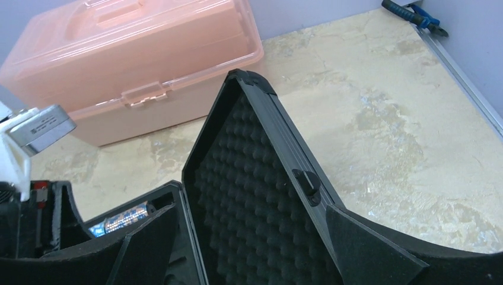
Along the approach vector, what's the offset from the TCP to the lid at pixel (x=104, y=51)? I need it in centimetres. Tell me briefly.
Around 29.6 centimeters forward.
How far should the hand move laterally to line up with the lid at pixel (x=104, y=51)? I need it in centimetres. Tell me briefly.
Maybe 22.1 centimeters to the left.
